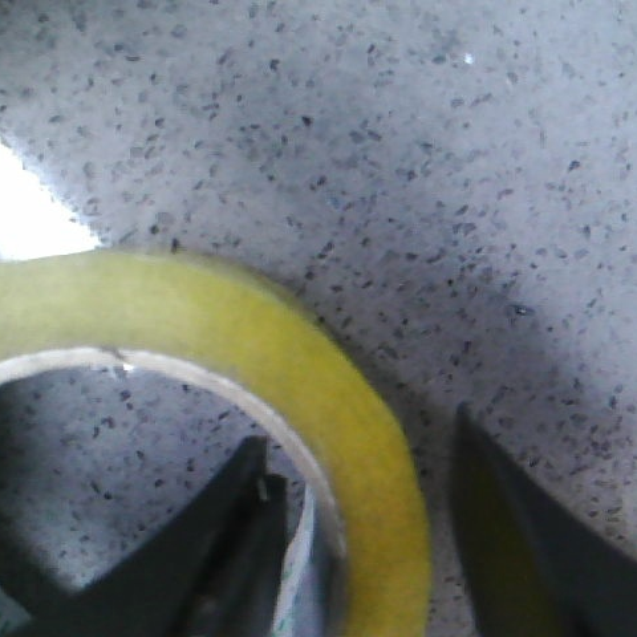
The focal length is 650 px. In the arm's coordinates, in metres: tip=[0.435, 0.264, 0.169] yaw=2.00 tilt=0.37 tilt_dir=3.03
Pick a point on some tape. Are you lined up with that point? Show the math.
Tape: pixel (202, 321)
Going straight down, the gripper lands at: (369, 482)
Gap right in the image ~ -0.028 m
Gap up in the image ~ 0.030 m
Image right, in the arm's axes = (cos(yaw), sin(yaw)) = (cos(2.00), sin(2.00)) = (-0.416, 0.909)
Image up, in the arm's axes = (-sin(yaw), cos(yaw)) = (-0.909, -0.416)
Move = gap right * image right + gap up * image up = -0.028 * (-0.416, 0.909) + 0.030 * (-0.909, -0.416) = (-0.016, -0.038) m
Goal = tip + move = (0.435, 0.264) + (-0.016, -0.038) = (0.419, 0.226) m
Length of the move = sqrt((-0.016)**2 + (-0.038)**2) = 0.041 m
Lined up (within 0.02 m)? 0.041 >= 0.02, so no
